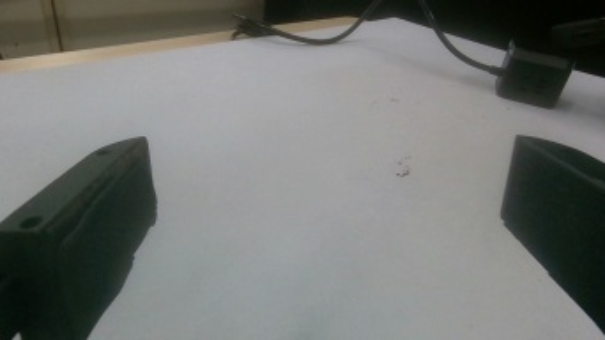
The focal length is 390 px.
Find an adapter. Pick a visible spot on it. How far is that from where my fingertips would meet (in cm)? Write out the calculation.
Where the fingertips would meet: at (322, 153), depth ≈ 11.4 cm
Adapter: at (531, 82), depth ≈ 40.3 cm
Ahead = object depth − fingertip depth = 40.3 − 11.4 = 28.9 cm
Right of the fingertips ≈ 24.5 cm
Down from the fingertips ≈ -5.5 cm
Total distance = √(ahead² + right² + down²) = √(28.9² + 24.5² + (-5.5)²) = 38.3 cm
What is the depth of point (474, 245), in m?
0.22
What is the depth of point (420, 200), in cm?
25.0
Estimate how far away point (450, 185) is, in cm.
27.0
